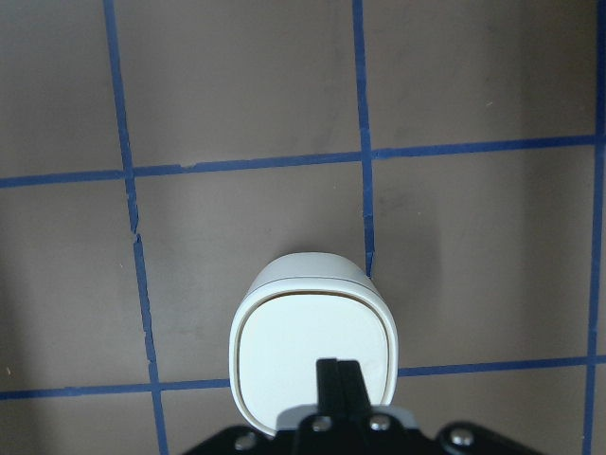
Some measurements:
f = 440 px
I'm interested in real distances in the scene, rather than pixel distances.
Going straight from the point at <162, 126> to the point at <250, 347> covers twenty-four centimetres.
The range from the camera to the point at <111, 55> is forty-two centimetres.
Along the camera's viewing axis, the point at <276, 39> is forty-two centimetres out.
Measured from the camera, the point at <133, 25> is forty-two centimetres away.
